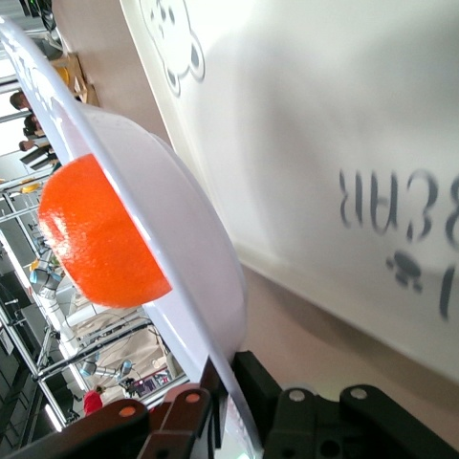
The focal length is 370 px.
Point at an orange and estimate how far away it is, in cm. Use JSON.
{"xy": [90, 231], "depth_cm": 14.8}
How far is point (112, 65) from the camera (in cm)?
55.1
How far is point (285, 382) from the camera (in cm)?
43.5
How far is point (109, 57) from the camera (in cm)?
54.9
